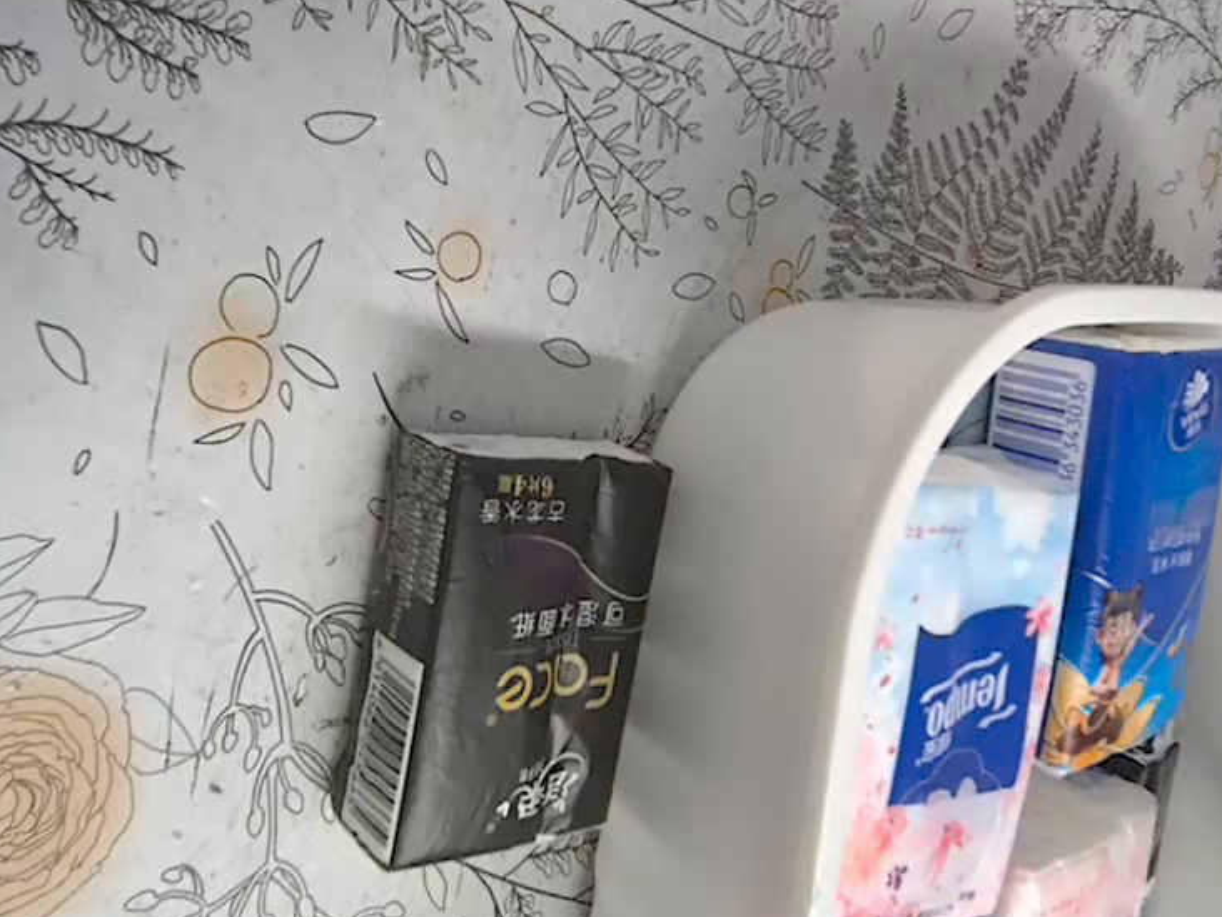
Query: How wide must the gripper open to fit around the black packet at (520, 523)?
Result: 1.8 in.
